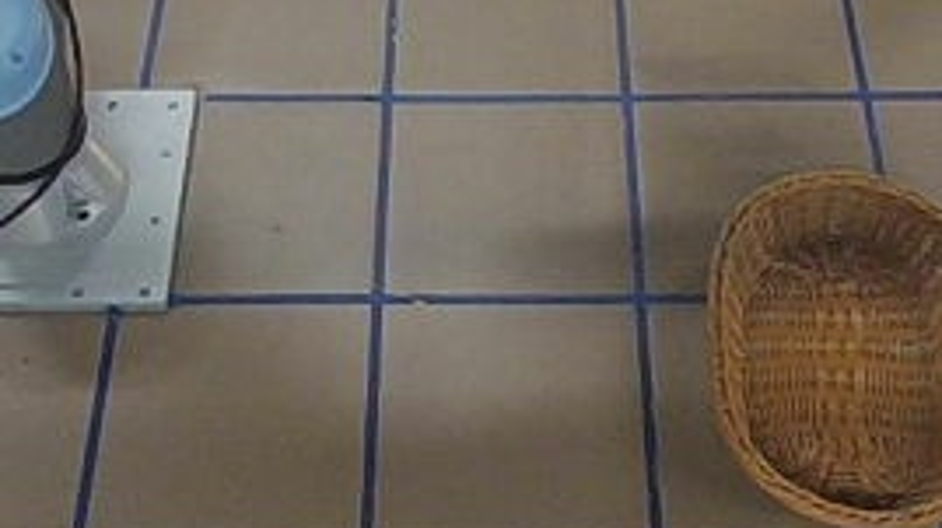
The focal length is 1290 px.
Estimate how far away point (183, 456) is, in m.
1.110
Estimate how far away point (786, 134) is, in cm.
127.4
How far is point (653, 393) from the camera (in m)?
1.133
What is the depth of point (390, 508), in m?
1.083
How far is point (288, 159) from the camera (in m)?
1.265
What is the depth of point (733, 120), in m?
1.284
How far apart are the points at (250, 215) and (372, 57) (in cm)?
22.7
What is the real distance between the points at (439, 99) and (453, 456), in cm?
39.7
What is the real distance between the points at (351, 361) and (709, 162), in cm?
40.2
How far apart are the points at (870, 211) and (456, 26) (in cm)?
47.5
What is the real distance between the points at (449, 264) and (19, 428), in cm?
40.7
